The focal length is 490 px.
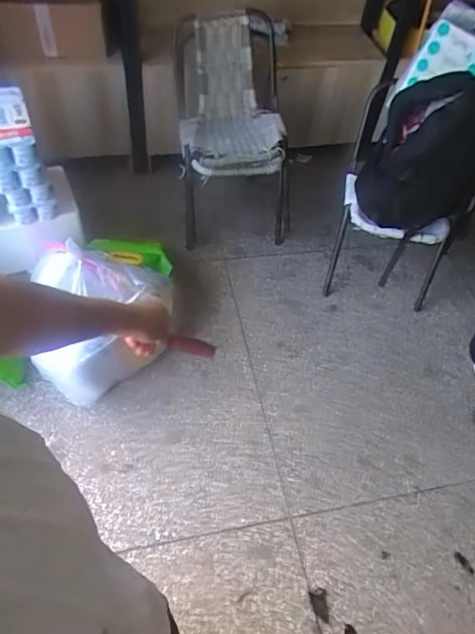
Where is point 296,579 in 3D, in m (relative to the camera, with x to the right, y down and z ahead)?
(0.146, 0.645, 1.199)

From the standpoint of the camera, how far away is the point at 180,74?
63.48 inches

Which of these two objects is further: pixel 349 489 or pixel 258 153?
pixel 258 153

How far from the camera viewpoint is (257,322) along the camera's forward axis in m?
1.665

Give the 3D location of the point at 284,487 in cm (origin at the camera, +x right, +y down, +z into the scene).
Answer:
(12.9, 46.7, 133.8)

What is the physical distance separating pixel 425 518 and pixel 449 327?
2.256ft

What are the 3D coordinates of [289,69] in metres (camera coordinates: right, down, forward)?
(0.177, -0.835, 1.651)

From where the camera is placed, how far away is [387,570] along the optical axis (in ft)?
4.024

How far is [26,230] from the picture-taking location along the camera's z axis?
129.2 cm

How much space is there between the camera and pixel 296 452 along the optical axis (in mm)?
1400

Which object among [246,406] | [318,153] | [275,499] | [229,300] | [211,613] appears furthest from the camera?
[318,153]

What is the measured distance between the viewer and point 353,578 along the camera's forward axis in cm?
120.9

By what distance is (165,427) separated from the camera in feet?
4.646

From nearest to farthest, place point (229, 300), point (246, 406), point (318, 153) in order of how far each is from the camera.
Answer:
1. point (246, 406)
2. point (229, 300)
3. point (318, 153)

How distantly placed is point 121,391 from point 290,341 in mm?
568

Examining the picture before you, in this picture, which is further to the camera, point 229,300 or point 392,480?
point 229,300

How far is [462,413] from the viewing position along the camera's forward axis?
153.1cm

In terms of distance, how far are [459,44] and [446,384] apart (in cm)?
104.4

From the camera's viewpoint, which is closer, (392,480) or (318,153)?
(392,480)

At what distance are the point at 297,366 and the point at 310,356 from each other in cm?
5.9

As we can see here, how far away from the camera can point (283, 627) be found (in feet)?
3.736

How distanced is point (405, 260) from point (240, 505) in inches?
41.99

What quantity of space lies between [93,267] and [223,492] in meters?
0.688
